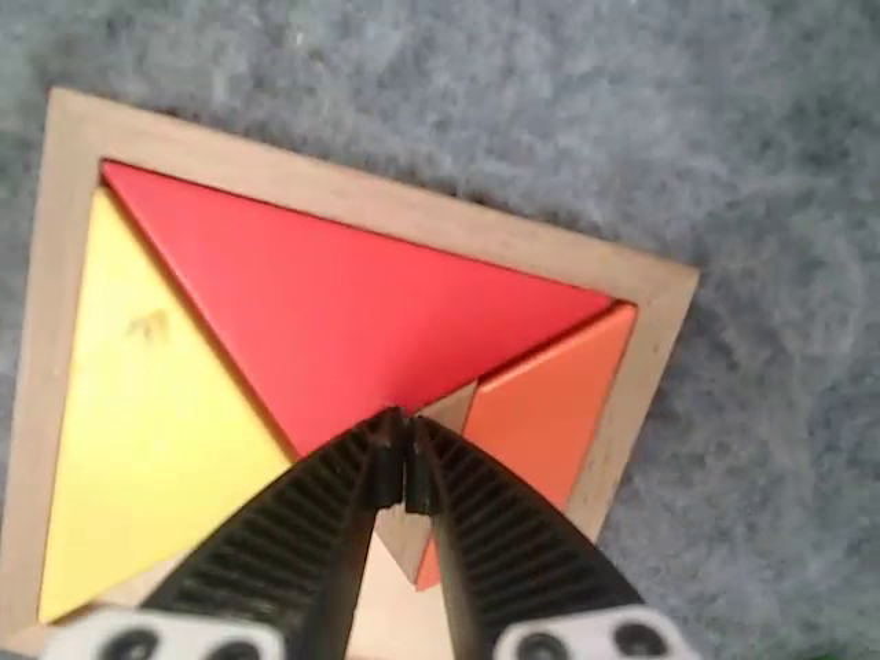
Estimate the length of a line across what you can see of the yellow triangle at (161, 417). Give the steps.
Physical size ≈ 4.0 cm
Opposite edges: (66, 405), (272, 433)
Size in the image = √((272 - 66)² + (433 - 405)²) = 208 px
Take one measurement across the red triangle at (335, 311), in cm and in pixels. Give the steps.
Physical size ≈ 4.6 cm
Opposite edges: (298, 450), (358, 230)
Size in the image = √((358 - 298)² + (450 - 230)²) = 228 px
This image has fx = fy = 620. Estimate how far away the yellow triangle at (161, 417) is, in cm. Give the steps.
Depth = focal length · physical size / size in the image = 620 · 4.0 / 208 = 11.9 cm
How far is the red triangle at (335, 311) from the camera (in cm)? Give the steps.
Depth = focal length · physical size / size in the image = 620 · 4.6 / 228 = 12.5 cm
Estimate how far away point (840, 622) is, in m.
0.152
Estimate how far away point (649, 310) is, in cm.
12.2
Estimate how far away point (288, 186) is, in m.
0.112
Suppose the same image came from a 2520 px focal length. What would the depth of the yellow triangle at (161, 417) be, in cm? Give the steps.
Depth = focal length · physical size / size in the image = 2520 · 4.0 / 208 = 48.5 cm
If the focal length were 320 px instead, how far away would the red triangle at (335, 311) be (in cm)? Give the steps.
Depth = focal length · physical size / size in the image = 320 · 4.6 / 228 = 6.5 cm
